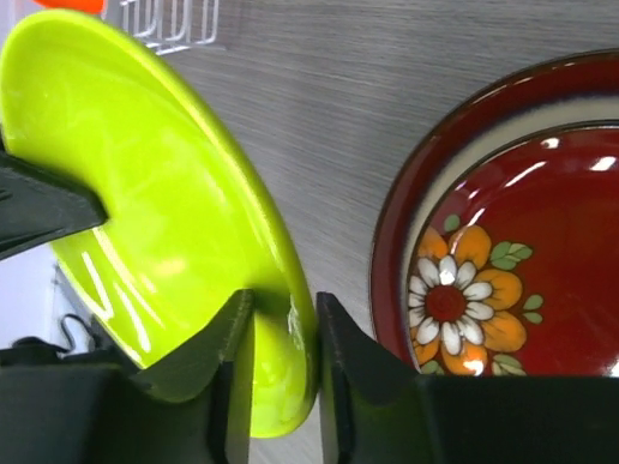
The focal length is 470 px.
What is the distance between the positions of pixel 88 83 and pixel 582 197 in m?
0.188

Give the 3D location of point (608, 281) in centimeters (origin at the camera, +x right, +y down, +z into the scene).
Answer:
(11.6, 1.9, 18.4)

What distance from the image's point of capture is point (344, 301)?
31.2cm

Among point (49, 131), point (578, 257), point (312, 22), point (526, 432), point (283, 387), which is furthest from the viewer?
point (312, 22)

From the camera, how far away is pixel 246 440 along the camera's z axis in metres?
0.115

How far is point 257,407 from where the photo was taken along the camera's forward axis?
16.1 centimetres

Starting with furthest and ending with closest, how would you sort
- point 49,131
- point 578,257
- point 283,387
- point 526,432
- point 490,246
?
1. point 490,246
2. point 578,257
3. point 49,131
4. point 283,387
5. point 526,432

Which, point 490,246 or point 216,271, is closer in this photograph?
point 216,271

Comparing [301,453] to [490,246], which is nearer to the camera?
[490,246]

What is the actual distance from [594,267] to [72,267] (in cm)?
22.0

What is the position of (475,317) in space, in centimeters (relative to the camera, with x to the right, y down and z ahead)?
(7.8, 4.0, 22.3)

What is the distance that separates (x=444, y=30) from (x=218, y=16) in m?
0.240

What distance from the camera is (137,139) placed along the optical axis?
154 mm

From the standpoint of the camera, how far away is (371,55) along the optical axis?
0.294 metres

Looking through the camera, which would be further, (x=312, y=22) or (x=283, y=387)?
(x=312, y=22)

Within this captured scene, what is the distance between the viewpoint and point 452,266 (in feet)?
0.748

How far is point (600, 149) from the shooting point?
18.6 cm

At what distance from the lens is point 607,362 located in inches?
7.28

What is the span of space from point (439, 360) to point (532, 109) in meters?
0.124

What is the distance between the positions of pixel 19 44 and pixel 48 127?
3.4 centimetres

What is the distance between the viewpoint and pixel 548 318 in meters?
0.200

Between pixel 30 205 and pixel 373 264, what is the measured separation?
0.170 m

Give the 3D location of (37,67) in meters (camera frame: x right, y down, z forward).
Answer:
(-0.087, -0.053, 0.148)
